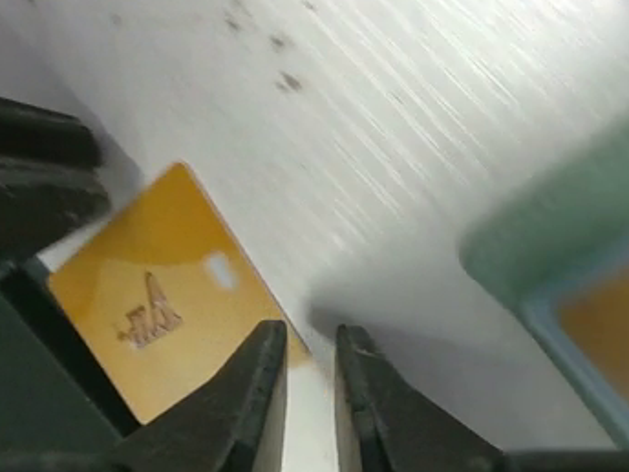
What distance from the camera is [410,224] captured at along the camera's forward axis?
132 mm

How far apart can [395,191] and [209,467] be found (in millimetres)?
70

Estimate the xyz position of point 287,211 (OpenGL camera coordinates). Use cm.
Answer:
(-0.5, 0.5, -14.9)

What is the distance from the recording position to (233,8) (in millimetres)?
135

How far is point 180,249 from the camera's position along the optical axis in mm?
176

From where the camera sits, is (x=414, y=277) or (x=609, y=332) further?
(x=414, y=277)

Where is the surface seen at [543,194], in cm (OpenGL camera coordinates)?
(3.6, 0.6, -11.3)

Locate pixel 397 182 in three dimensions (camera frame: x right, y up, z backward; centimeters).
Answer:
(1.5, 1.0, -13.0)

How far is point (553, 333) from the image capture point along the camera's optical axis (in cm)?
11.0

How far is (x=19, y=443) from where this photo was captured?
285 mm

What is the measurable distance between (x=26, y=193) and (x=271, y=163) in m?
0.05

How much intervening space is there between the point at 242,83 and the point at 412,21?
0.04m

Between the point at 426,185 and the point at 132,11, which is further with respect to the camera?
the point at 132,11

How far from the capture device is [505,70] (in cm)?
10.9

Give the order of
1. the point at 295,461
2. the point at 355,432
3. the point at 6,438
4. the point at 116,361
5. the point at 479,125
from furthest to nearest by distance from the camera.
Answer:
1. the point at 6,438
2. the point at 116,361
3. the point at 295,461
4. the point at 479,125
5. the point at 355,432

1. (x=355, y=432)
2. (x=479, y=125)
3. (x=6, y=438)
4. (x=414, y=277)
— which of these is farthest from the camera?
(x=6, y=438)

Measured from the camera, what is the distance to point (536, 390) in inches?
5.13

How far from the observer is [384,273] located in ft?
0.46

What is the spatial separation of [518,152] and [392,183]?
25 mm

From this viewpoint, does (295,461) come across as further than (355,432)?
Yes

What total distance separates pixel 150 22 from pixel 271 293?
63 millimetres

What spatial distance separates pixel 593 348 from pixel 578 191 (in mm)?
24

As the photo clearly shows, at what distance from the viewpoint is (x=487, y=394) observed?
0.14 m
